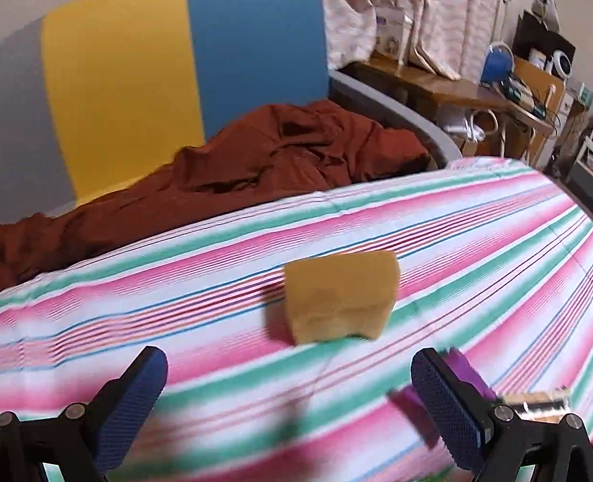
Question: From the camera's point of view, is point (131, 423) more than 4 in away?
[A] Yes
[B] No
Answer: B

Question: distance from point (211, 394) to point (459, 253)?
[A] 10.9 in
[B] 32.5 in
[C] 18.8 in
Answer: A

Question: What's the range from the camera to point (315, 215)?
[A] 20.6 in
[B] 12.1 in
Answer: B

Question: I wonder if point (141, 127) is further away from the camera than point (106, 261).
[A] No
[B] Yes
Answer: B

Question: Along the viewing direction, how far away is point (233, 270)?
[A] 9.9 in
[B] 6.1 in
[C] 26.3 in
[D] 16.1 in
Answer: A

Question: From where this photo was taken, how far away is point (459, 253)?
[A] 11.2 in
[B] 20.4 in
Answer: A

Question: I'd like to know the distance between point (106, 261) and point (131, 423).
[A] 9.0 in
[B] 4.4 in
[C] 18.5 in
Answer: A

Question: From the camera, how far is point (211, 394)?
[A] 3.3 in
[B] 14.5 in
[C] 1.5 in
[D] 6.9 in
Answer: D

